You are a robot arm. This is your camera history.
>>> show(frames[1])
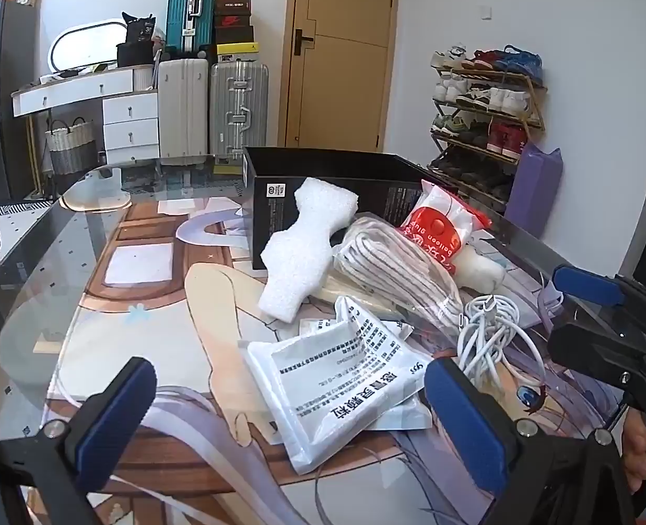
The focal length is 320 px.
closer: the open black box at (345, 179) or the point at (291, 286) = point at (291, 286)
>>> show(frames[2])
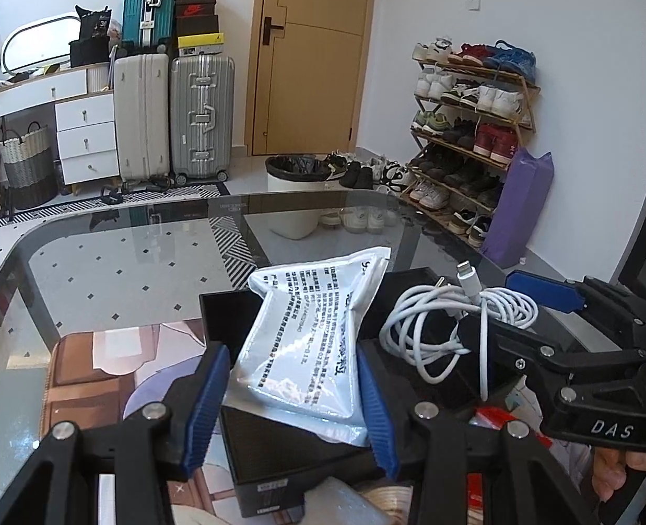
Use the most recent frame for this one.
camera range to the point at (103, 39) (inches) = 42.3
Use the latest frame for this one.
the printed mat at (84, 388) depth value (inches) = 6.9
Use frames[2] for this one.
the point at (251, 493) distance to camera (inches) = 4.2
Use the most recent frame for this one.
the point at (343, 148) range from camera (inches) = 102.2
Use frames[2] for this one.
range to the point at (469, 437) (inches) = 2.7
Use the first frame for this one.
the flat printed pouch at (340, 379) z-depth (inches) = 5.6
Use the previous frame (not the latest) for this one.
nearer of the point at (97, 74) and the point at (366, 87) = point at (97, 74)
